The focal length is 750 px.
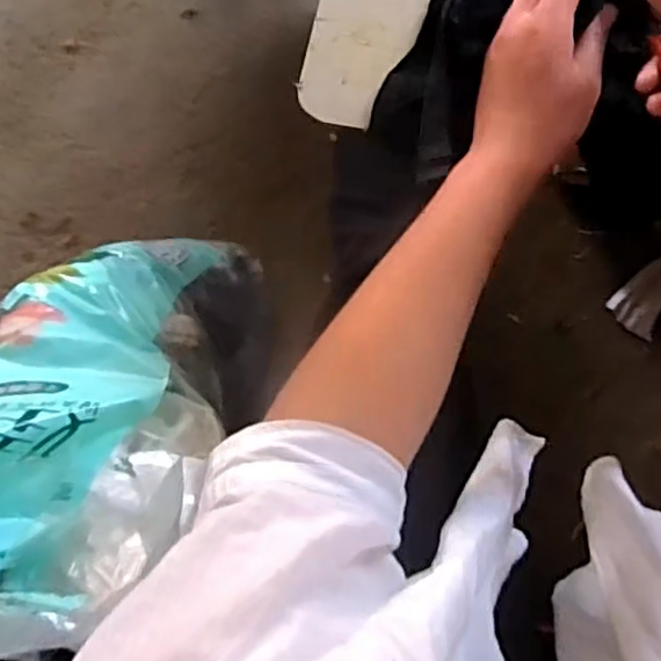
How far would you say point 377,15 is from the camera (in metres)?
0.51

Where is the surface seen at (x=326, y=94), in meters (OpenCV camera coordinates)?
(-0.002, -0.173, 0.519)

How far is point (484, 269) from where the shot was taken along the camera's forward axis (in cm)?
41.9

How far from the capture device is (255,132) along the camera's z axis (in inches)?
39.33

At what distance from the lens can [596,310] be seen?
2.901ft

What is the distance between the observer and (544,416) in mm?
913

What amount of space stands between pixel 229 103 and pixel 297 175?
145 millimetres

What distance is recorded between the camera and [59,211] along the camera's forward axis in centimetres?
106.5

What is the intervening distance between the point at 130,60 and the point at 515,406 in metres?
0.71

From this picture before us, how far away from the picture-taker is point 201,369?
2.869ft

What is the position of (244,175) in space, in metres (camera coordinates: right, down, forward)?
(-0.115, -0.220, 1.010)

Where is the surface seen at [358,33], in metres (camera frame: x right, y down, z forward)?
(0.022, -0.219, 0.514)

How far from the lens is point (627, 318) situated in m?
0.86

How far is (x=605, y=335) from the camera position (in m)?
0.88
